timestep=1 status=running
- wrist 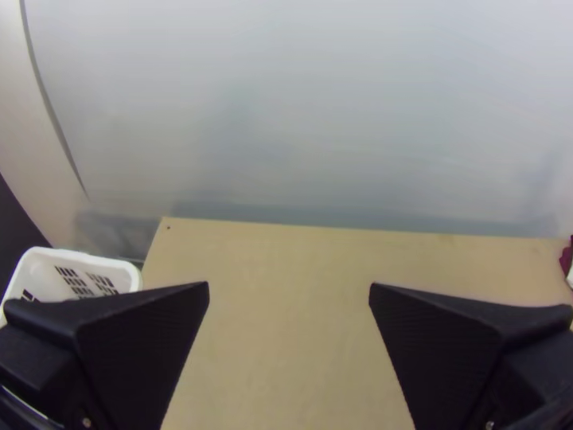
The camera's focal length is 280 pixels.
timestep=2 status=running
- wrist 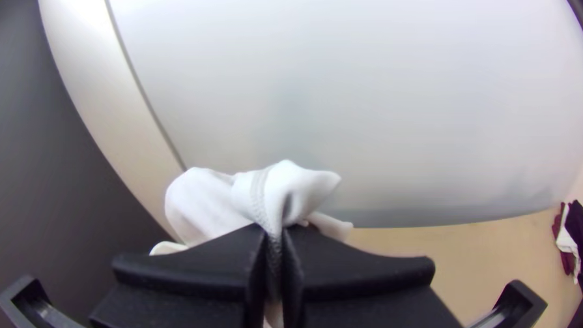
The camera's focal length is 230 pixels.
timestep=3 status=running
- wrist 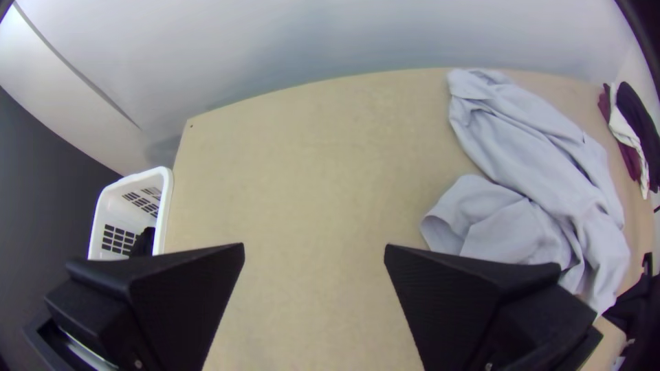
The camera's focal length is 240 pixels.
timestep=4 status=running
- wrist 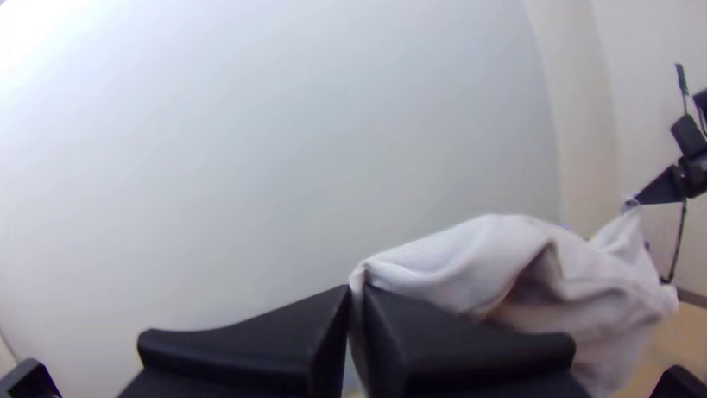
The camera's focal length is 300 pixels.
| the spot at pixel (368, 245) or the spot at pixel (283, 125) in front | The spot at pixel (283, 125). |
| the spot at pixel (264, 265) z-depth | 0.556 m. |
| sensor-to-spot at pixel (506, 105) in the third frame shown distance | 0.250 m. |
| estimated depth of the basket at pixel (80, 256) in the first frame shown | 0.446 m. |
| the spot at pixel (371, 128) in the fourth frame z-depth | 0.621 m. |
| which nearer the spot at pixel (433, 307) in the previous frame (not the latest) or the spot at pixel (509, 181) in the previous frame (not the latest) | The spot at pixel (433, 307) in the previous frame (not the latest). |
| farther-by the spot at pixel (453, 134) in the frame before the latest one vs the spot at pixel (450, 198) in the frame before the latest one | 0.041 m. |
